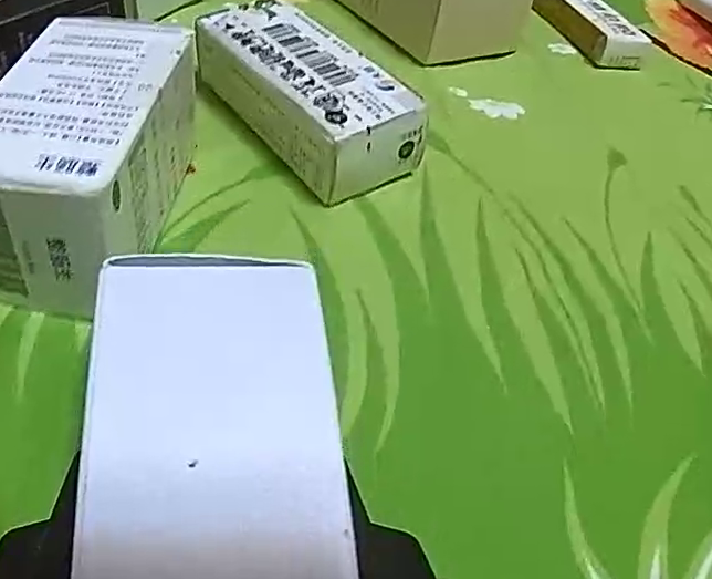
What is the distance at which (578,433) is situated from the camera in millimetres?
150

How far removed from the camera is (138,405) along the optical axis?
0.298ft

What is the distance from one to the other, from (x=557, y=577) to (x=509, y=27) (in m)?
0.20

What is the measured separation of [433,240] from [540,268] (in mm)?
31

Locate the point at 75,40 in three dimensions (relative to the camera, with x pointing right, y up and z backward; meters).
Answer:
(-0.068, 0.064, -0.153)

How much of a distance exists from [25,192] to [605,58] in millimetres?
245

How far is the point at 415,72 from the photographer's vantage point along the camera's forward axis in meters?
0.24

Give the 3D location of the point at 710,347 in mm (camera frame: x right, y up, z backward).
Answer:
(102, -16, -176)

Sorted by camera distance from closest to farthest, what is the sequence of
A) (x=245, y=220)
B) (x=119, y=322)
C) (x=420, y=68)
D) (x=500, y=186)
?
1. (x=119, y=322)
2. (x=245, y=220)
3. (x=500, y=186)
4. (x=420, y=68)

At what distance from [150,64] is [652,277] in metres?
0.15

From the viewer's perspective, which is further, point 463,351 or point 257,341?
point 463,351

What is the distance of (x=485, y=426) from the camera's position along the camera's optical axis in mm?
147

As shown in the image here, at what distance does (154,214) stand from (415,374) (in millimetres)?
72

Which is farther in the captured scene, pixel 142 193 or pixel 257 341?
pixel 142 193

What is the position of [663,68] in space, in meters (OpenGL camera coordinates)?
(0.153, 0.103, -0.294)

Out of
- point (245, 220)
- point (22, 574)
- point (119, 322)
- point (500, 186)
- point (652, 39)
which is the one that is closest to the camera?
point (22, 574)

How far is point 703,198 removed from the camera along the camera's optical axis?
0.735 ft

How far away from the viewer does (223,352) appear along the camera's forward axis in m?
0.10

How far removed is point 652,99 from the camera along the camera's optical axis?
26.7 centimetres

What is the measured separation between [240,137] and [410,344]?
8.5 centimetres

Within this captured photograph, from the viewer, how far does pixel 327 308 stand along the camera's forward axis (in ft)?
0.53

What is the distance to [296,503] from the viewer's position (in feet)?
0.28

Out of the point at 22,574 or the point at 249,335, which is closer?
the point at 22,574
